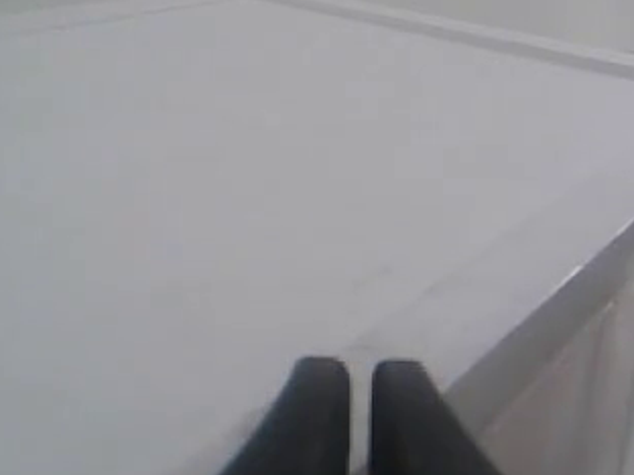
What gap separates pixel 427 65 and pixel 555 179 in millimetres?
128

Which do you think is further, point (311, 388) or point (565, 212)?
point (565, 212)

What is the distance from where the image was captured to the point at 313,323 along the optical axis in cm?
18.8

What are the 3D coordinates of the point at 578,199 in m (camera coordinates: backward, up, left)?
(-0.239, 0.009, -0.063)

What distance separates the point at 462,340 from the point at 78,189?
0.379 feet

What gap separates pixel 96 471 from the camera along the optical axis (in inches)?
5.67

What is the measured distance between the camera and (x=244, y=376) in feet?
0.56

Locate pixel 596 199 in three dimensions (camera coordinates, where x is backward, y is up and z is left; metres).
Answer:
(-0.239, 0.009, -0.068)

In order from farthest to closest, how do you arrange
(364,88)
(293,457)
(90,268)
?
(364,88)
(90,268)
(293,457)

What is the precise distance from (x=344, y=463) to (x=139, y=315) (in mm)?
99

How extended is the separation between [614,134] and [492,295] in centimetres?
13.4

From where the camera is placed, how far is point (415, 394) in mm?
105

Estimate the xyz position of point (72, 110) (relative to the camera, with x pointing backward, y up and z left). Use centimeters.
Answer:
(-30.9, 3.9, 7.4)

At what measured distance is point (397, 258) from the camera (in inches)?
8.49

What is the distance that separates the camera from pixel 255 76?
357 mm

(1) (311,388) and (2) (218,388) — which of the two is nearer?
(1) (311,388)

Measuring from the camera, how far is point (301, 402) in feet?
0.34

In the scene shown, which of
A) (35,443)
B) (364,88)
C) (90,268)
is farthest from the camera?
(364,88)

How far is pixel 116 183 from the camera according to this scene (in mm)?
253

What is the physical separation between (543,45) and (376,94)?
3.92 inches

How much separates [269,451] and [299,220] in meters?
0.14

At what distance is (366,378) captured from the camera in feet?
0.36

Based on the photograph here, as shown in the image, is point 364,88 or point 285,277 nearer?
point 285,277
